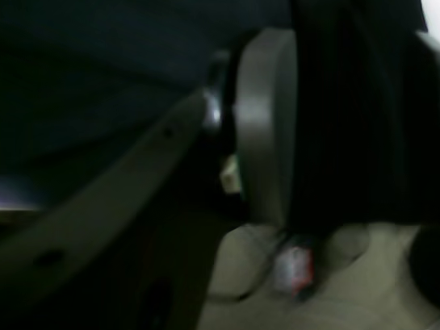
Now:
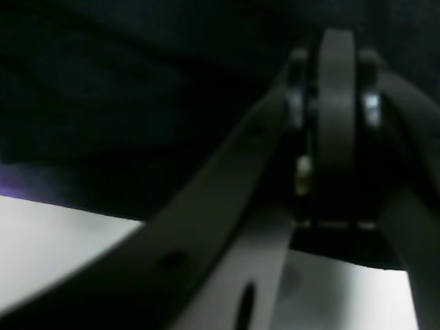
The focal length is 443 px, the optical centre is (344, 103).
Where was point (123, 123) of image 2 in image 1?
out of view
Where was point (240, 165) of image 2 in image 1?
on the gripper
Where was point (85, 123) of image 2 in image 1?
out of view
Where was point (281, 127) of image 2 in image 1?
on the gripper
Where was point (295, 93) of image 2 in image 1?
on the gripper
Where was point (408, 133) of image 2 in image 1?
on the gripper
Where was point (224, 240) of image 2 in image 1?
on the gripper
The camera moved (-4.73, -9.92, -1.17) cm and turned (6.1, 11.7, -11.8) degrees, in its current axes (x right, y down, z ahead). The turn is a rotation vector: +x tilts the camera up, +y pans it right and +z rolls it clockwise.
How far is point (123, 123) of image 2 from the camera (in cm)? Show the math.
Match in image 1: out of view, so can't triangulate
Depth by eye ≈ 16.8 cm
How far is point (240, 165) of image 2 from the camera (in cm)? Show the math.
Match in image 1: it moves with the camera, so can't triangulate
Depth by eye ≈ 7.8 cm
